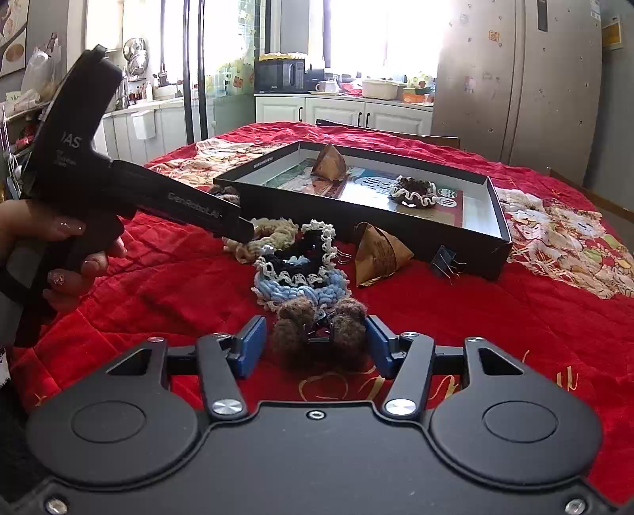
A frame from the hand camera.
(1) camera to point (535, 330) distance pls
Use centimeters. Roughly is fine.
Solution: Approx. 18 cm.
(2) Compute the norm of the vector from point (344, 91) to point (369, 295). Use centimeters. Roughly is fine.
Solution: Approx. 205 cm.
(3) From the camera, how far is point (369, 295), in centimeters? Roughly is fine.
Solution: Approx. 22 cm.
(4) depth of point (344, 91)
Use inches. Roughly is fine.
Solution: Approx. 75 in.
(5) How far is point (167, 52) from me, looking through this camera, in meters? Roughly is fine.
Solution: Approx. 2.72 m.
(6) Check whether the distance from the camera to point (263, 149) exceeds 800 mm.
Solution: No.
